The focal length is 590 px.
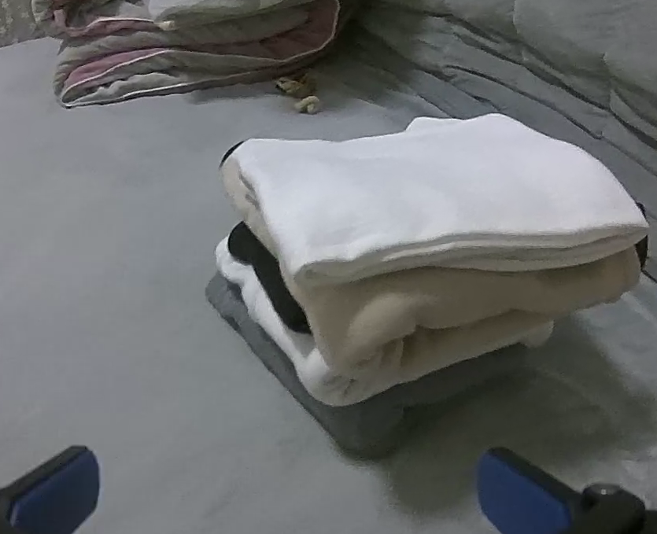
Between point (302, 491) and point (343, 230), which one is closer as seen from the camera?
point (343, 230)

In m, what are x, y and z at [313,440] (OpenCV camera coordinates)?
(-0.008, 0.104, 0.343)

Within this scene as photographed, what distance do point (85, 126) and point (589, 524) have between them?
2.625 feet

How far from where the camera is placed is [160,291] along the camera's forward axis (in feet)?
1.481

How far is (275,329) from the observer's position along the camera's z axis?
1.093 feet

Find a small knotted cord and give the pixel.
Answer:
(300, 95)

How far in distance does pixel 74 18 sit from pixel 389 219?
0.791 meters

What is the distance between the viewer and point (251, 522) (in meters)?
0.291

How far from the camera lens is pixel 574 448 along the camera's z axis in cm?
33.4

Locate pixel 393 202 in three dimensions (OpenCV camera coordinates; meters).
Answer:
(0.028, -0.027, 0.247)

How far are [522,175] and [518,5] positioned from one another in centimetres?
40.4

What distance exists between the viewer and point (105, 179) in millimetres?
609

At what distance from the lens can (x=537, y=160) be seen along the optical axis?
0.290 metres

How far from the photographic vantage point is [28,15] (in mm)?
1928

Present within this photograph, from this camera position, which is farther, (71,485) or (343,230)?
(343,230)

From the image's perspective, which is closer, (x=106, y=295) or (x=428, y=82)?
(x=106, y=295)

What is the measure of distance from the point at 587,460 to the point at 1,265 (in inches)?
19.33

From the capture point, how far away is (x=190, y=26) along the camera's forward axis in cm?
81.9
